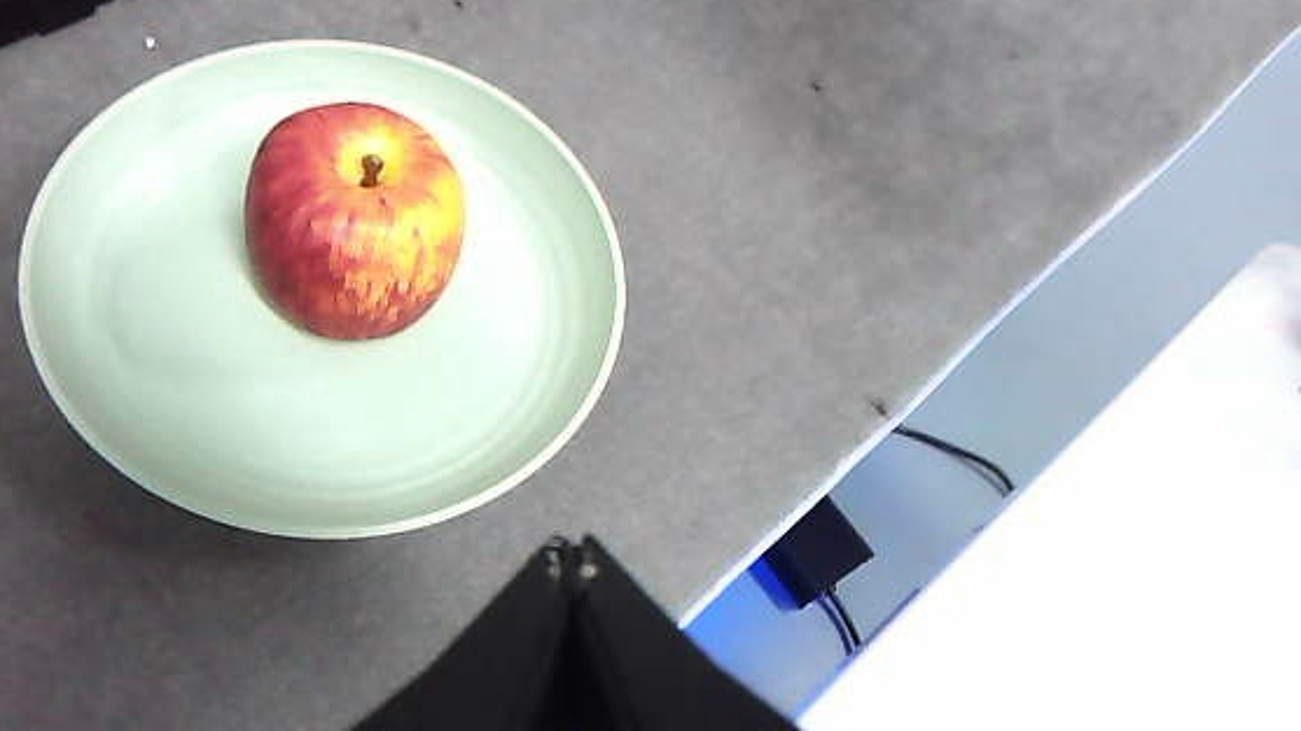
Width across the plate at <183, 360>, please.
19.9 cm
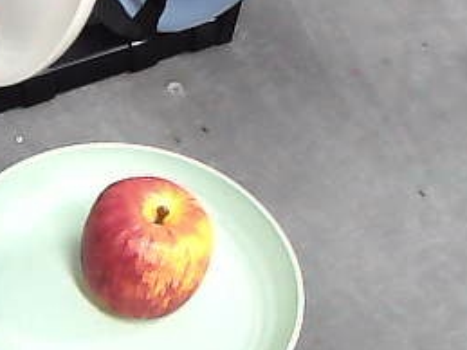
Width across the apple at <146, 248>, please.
7.3 cm
